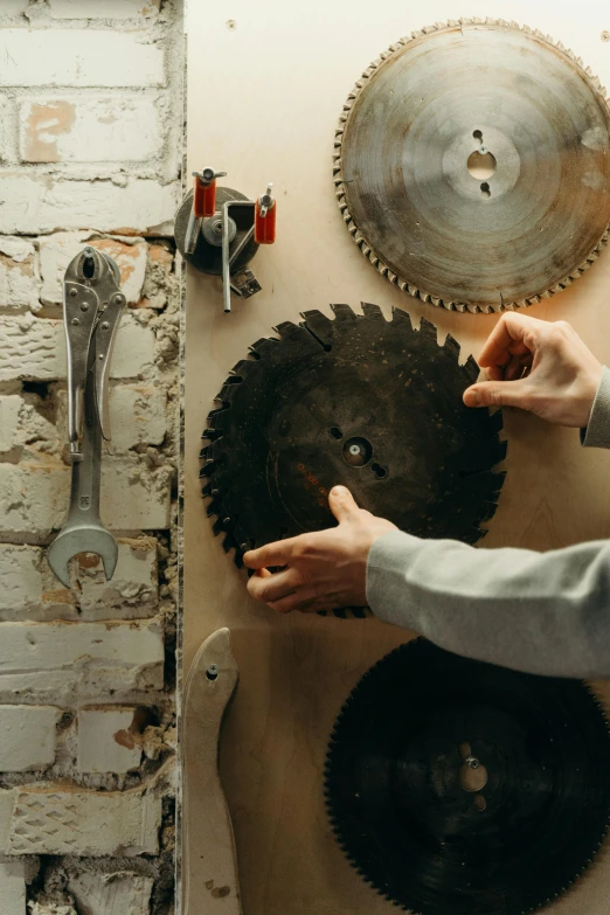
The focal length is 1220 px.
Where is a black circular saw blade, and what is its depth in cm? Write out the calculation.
Location: (351, 432)
Edges: (206, 435), (500, 425)
Span in the image = sqrt((500 - 206)^2 + (435 - 425)^2) = 294 px
Real span: about 27.1 cm
Distance from the camera = focal length * real span / span in the image = 1220 * 27.1 / 294 = 112.5 cm
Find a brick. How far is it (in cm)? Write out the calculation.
Location: (90, 129)
Edges: (20, 131), (160, 127)
Span in the image = sqrt((160 - 20)^2 + (131 - 127)^2) = 140 px
Real span: about 13.9 cm
Distance from the camera = focal length * real span / span in the image = 1220 * 13.9 / 140 = 121.1 cm
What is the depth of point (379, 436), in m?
1.123
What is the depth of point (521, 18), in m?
1.169
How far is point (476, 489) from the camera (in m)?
1.137
